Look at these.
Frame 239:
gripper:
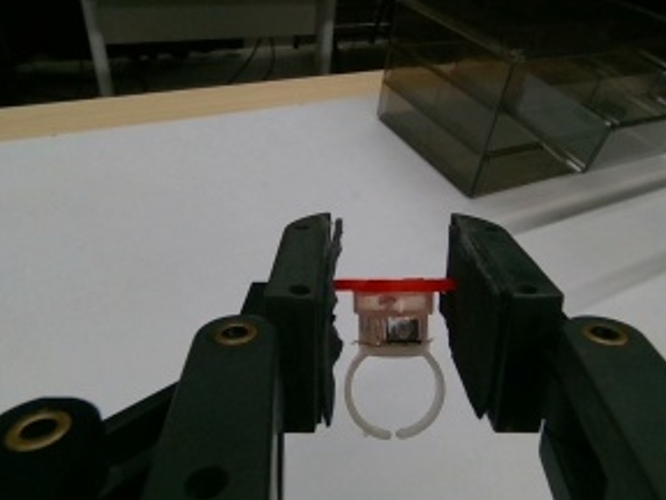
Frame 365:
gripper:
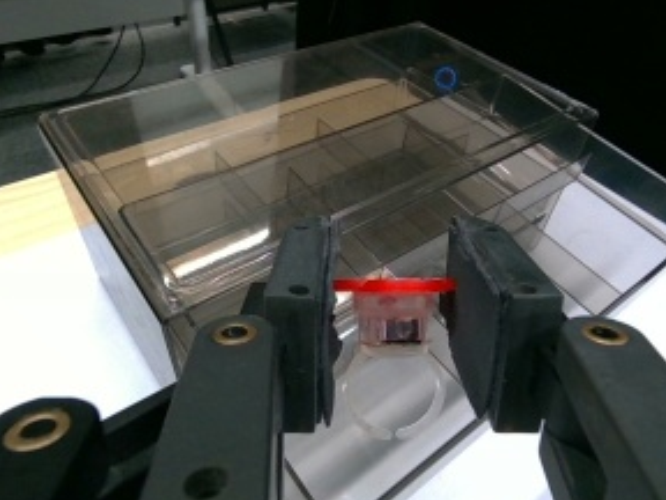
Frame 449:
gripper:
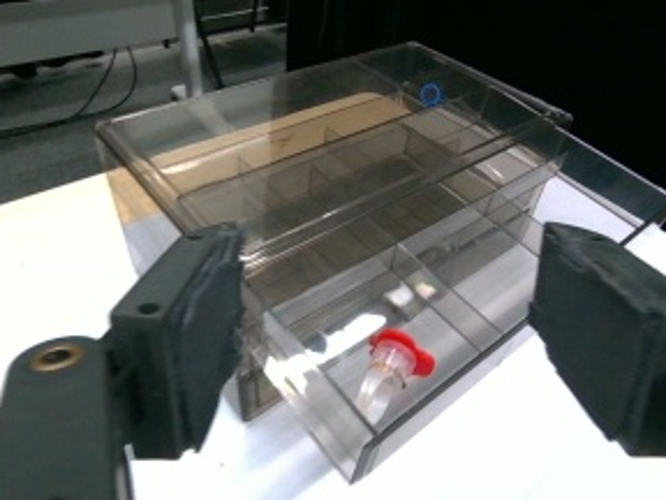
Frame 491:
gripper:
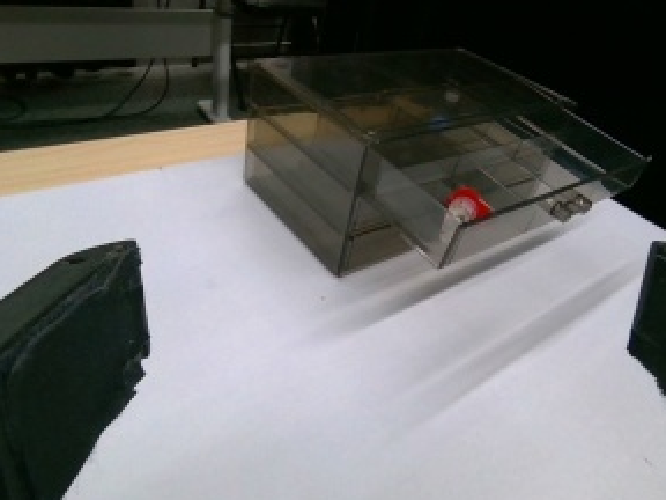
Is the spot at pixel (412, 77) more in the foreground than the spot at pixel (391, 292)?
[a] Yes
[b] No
b
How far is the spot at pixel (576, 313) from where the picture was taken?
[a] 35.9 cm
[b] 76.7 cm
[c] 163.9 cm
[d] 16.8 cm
a
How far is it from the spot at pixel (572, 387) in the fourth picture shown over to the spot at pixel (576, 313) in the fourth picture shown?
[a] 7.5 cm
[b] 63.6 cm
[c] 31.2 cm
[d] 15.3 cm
a
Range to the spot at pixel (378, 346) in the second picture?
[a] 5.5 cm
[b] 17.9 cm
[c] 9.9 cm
c
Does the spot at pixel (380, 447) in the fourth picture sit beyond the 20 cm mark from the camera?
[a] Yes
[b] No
a
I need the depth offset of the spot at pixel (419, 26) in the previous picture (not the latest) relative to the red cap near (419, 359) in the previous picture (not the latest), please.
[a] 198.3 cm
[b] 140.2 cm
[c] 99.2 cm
c
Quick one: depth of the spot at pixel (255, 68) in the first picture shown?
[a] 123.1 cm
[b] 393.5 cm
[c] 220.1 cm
c
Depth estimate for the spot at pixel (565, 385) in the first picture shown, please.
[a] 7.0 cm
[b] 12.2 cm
a
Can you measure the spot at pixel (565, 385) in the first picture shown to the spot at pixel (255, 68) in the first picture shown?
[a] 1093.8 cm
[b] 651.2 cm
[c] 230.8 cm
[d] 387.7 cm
c
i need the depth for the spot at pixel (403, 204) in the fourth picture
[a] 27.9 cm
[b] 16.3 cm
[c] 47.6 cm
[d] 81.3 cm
a
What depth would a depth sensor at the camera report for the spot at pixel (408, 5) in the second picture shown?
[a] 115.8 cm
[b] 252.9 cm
a
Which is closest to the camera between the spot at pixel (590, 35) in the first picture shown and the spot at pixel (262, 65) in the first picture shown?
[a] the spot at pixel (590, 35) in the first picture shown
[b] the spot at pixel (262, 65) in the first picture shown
a
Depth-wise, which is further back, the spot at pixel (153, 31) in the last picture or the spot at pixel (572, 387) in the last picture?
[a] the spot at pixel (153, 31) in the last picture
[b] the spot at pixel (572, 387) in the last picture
a
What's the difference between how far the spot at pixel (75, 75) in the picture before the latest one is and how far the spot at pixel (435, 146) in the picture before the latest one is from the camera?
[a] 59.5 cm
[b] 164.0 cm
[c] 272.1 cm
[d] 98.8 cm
b
